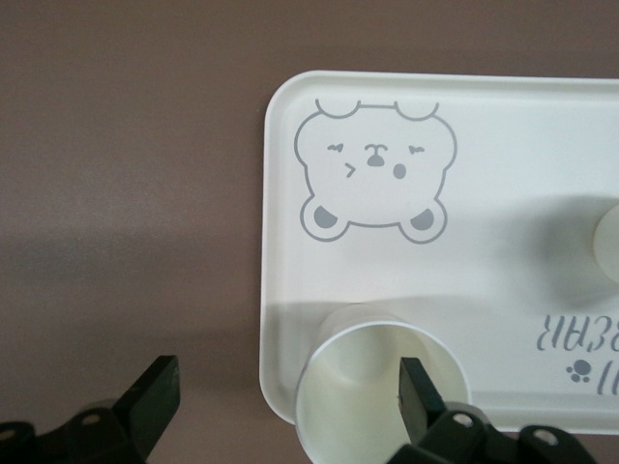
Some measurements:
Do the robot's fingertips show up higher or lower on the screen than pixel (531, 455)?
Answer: Higher
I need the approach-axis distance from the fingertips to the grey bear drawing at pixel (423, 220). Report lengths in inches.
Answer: Around 3.3 inches
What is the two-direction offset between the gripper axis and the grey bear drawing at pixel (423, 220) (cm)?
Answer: 8.1 centimeters to the right, then 6.5 centimeters up
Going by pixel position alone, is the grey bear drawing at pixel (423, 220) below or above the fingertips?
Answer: Above
